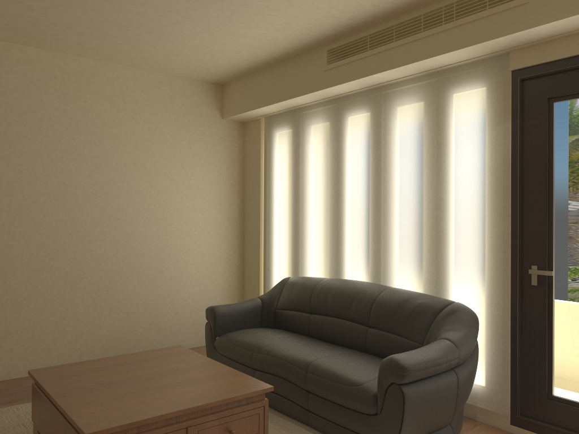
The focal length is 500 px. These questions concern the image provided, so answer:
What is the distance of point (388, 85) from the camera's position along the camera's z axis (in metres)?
4.25

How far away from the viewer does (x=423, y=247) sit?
13.0 ft

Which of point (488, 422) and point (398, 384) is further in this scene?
point (488, 422)

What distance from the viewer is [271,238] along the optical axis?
18.2 feet

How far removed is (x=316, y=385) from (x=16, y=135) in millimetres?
3425

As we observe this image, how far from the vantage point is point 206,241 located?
5700 mm

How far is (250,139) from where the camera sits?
591 cm

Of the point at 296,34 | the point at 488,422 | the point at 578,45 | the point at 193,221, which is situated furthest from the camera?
the point at 193,221

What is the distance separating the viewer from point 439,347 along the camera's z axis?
10.2 feet

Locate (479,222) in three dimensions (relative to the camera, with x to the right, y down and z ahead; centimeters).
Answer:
(136, 4, 359)

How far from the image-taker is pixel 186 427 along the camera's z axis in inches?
101

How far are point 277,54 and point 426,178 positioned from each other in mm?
1894

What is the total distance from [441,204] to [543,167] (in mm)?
776

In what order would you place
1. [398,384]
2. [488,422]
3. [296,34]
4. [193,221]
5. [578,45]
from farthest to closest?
1. [193,221]
2. [296,34]
3. [488,422]
4. [578,45]
5. [398,384]

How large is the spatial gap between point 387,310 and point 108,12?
10.1 ft

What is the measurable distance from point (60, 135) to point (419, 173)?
3.31 metres

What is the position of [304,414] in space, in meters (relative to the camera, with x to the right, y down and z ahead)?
(0.10, 1.38, 3.49)

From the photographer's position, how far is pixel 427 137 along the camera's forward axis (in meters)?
3.93

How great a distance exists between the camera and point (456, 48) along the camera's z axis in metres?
3.42

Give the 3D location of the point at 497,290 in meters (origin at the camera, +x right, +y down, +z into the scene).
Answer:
(1.44, 0.51, 3.47)

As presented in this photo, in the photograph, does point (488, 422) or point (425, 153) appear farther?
point (425, 153)

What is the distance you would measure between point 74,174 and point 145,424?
3.11m

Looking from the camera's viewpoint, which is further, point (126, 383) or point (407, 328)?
point (407, 328)
